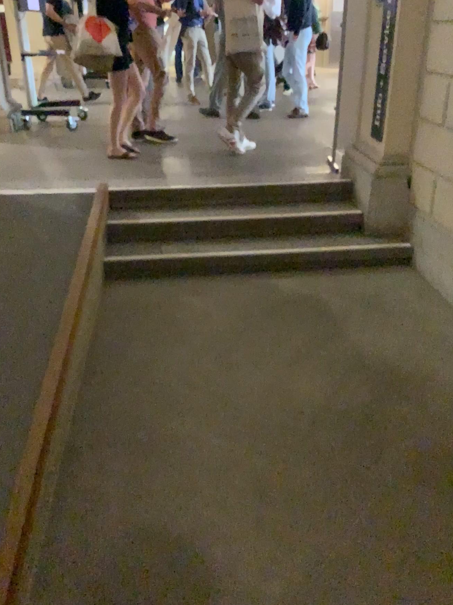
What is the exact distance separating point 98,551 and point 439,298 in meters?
2.40

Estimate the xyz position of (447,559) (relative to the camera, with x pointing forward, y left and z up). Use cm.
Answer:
(174, -68, -79)

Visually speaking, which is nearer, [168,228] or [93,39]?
[168,228]

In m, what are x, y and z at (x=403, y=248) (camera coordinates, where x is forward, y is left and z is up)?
(3.77, -1.21, 0.36)

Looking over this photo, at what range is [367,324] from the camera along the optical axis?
3033 mm

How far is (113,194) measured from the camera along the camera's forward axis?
394cm

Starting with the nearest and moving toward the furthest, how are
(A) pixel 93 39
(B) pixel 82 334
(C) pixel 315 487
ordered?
(C) pixel 315 487, (B) pixel 82 334, (A) pixel 93 39

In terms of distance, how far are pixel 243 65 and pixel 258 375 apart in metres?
3.15

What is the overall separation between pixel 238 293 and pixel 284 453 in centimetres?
140

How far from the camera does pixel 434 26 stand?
3.20 meters

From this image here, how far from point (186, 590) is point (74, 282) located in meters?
1.61

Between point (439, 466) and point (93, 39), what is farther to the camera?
point (93, 39)

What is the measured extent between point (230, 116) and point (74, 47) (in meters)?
1.39

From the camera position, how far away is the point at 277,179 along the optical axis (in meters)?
4.24

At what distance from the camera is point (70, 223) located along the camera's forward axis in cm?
352

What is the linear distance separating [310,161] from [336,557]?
11.9 feet

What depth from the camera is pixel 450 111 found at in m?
3.07

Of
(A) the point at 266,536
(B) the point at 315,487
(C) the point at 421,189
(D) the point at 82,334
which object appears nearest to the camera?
(A) the point at 266,536

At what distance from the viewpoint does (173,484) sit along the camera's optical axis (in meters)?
2.01

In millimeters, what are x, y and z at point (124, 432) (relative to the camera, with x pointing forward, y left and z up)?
(2265, 413, -525)

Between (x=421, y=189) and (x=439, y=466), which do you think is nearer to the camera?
(x=439, y=466)

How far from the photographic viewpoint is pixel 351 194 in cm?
405

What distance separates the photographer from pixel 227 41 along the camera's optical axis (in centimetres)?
455
